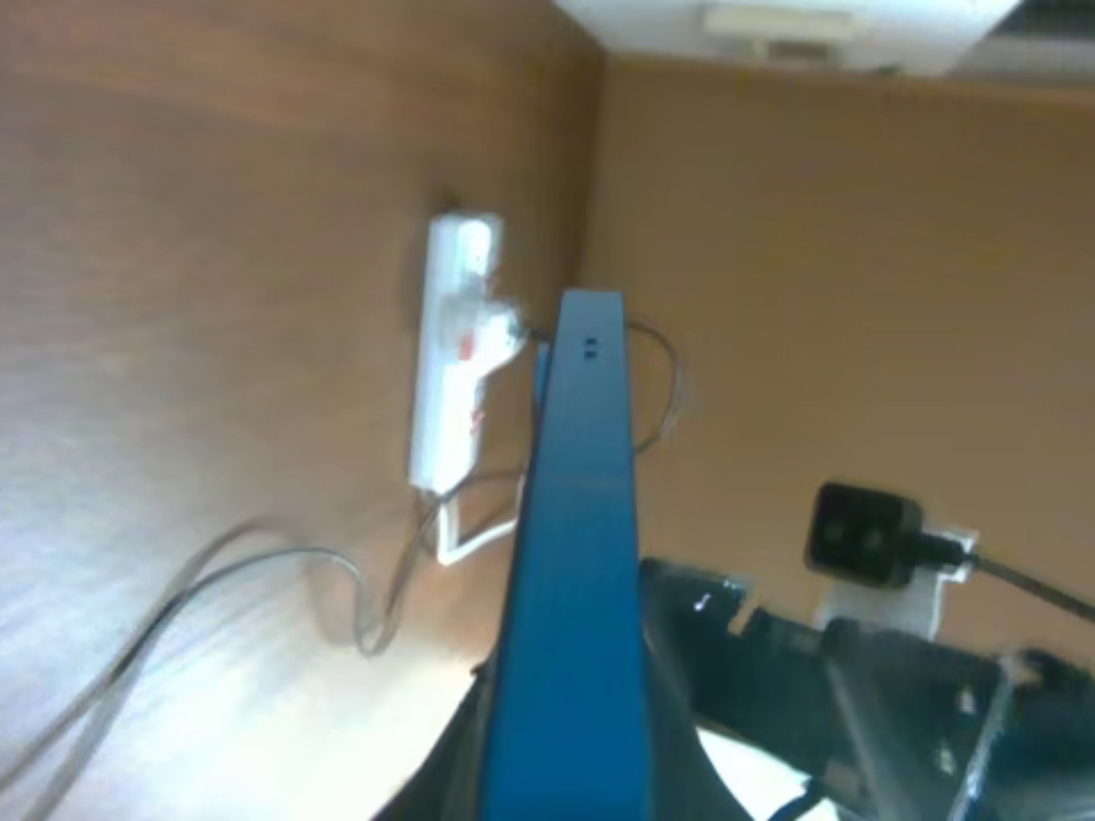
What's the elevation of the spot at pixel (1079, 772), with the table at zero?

roughly 16 in

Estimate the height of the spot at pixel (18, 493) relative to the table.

roughly 0 in

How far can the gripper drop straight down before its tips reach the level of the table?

roughly 9 in

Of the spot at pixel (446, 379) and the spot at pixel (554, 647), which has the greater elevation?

the spot at pixel (554, 647)

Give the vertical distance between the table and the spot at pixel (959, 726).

roughly 13 in

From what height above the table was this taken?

roughly 10 in

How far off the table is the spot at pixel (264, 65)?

roughly 0 in

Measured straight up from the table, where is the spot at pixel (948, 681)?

roughly 13 in

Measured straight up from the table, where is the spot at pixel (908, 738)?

roughly 13 in

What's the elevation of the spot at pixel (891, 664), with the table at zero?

roughly 12 in

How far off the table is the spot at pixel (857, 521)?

roughly 12 in

